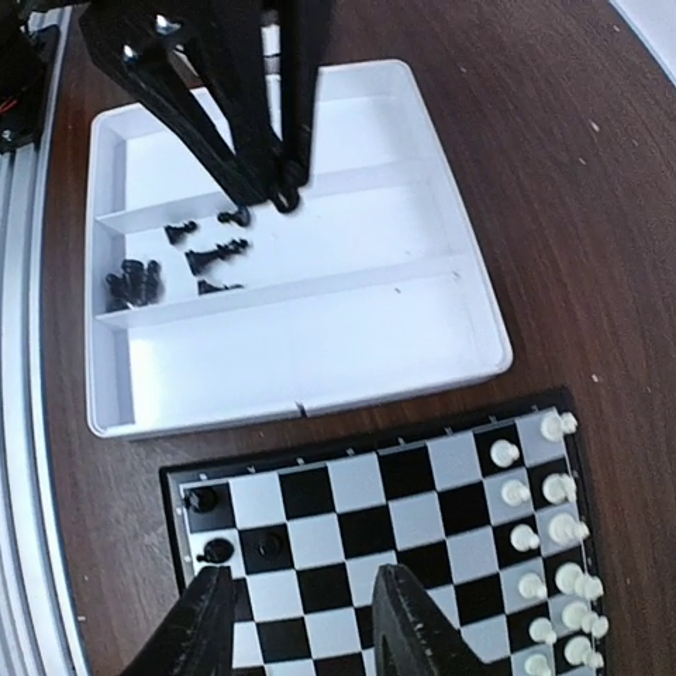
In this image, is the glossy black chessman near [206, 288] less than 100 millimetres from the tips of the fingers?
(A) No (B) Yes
A
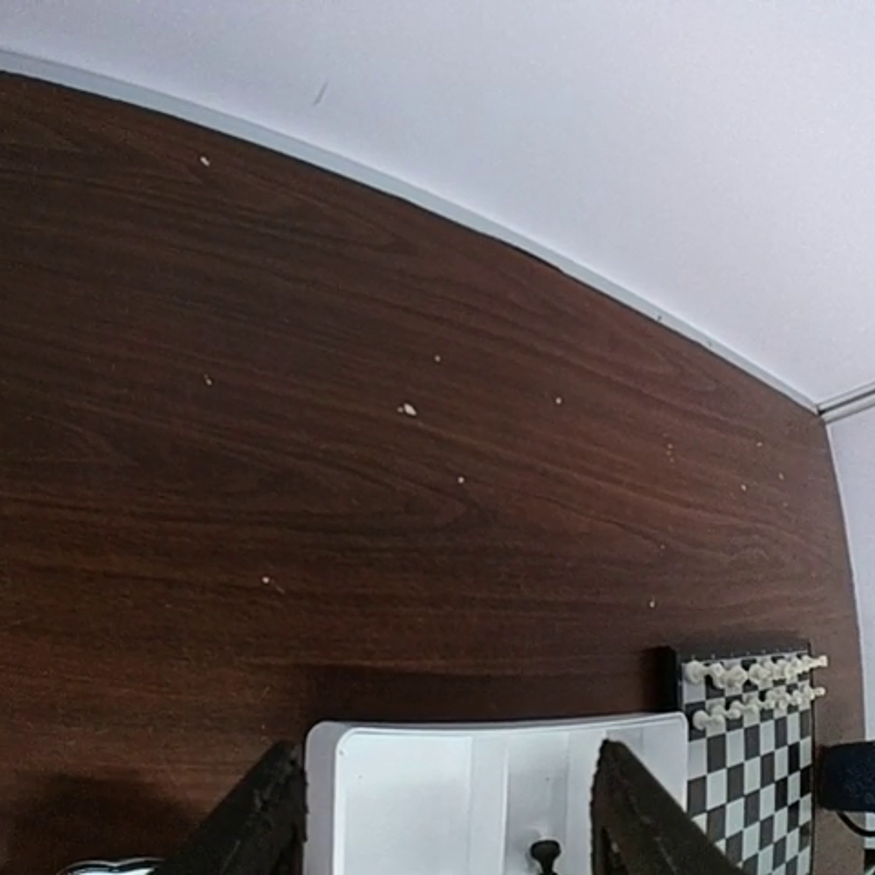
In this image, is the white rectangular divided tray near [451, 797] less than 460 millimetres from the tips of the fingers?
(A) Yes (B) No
A
